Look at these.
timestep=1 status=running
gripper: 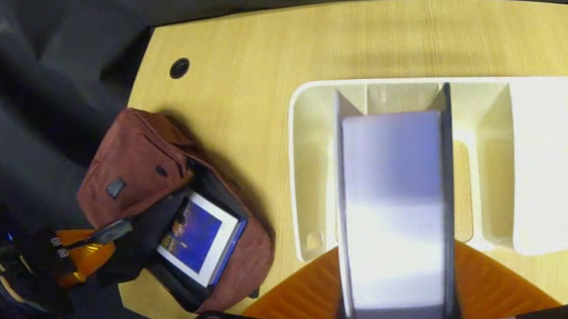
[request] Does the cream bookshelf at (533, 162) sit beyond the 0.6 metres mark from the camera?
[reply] no
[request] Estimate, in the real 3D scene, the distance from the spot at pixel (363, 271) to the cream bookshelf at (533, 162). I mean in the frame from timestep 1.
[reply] about 0.294 metres
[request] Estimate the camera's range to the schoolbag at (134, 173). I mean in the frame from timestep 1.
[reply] about 0.567 metres
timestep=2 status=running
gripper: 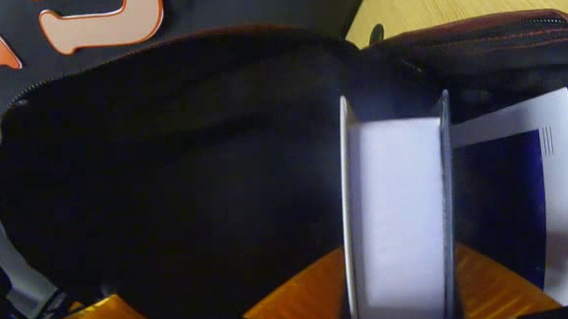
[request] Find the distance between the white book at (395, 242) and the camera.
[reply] about 0.102 metres
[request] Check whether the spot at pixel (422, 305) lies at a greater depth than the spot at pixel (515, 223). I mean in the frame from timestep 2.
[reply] no
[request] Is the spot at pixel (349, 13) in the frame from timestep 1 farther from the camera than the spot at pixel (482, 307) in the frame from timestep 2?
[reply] yes
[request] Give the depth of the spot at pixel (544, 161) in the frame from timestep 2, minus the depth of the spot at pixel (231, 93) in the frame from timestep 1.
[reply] -0.498 metres
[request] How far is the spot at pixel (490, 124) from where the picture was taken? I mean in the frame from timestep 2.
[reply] about 0.156 metres
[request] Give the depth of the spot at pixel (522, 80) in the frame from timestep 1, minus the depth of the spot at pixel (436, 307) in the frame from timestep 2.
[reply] 0.177 metres
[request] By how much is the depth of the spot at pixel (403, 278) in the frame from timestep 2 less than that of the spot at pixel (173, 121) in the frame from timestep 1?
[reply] 0.515 metres
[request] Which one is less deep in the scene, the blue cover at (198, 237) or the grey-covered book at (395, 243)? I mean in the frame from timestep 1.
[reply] the grey-covered book
